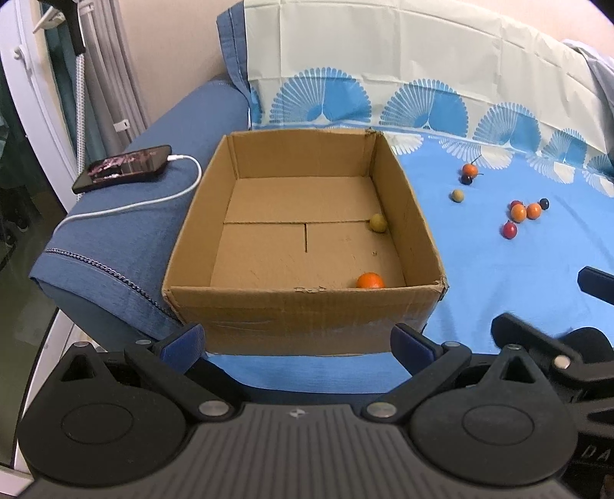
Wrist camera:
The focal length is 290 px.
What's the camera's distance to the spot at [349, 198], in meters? About 0.496 meters
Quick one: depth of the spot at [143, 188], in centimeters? About 33.3 centimeters
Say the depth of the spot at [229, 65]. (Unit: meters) About 0.621 meters
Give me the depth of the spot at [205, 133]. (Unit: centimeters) About 47.5 centimeters
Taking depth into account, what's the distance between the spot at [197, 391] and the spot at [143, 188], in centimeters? About 34.6 centimeters
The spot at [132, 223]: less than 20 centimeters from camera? No
